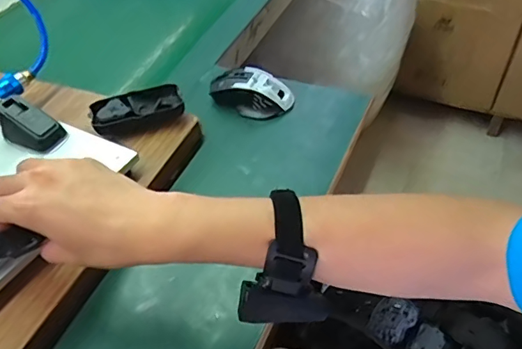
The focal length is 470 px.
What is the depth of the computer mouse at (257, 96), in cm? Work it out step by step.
Opposite edges: (218, 76), (289, 110)
Real size ≈ 10.8 cm
Apparent size = √((289 − 218)² + (110 − 76)²) = 79 px
Depth = focal length × real size ÷ apparent size = 470 × 10.8 ÷ 79 = 64.3 cm
